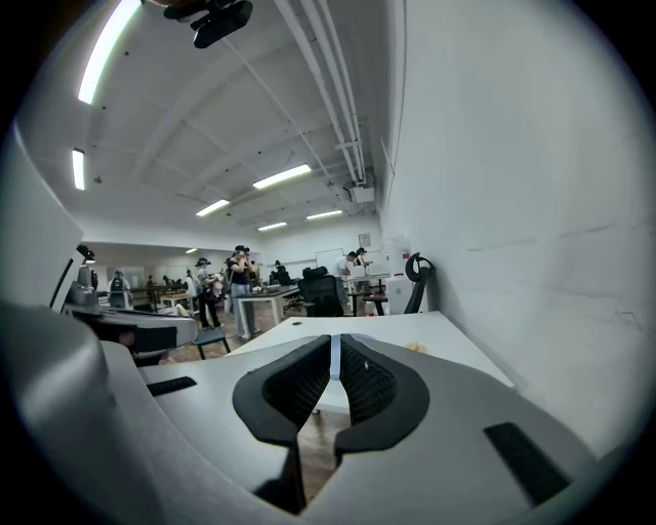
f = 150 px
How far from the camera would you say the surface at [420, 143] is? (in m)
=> 0.75
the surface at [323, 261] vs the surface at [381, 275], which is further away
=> surface at [323, 261]
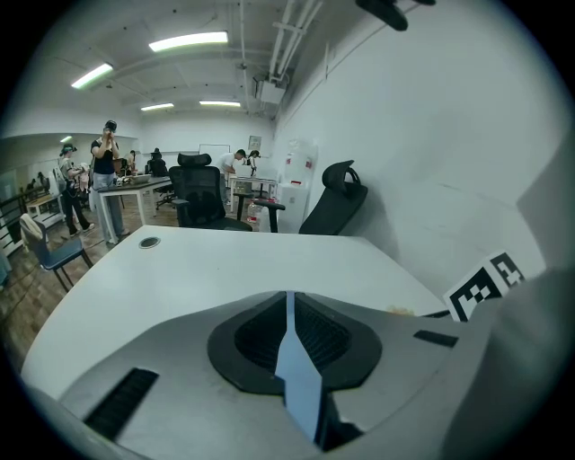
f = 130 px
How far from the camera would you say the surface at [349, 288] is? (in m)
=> 0.28
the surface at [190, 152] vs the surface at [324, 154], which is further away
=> surface at [190, 152]
